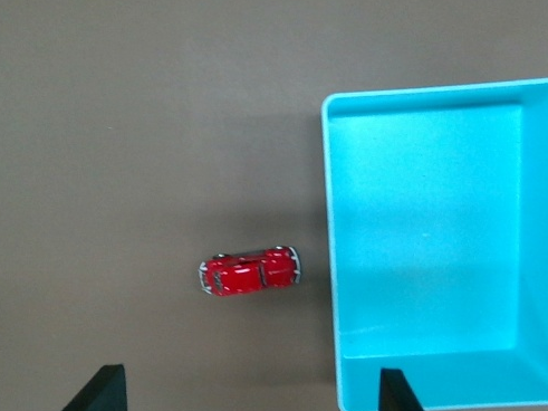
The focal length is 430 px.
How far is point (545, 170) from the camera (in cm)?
45.6
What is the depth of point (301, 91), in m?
0.482
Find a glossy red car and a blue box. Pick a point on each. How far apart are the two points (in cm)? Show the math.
Glossy red car: pixel (227, 275), depth ≈ 48.0 cm
Blue box: pixel (457, 183), depth ≈ 49.7 cm
Offset across the image ≈ 28.2 cm
Depth offset = 49.7 - 48.0 = 1.7 cm
Straight-line distance = sqrt(offset across the image^2 + depth offset^2) = sqrt(28.2^2 + 1.7^2) = 28.3 cm
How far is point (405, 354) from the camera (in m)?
0.536
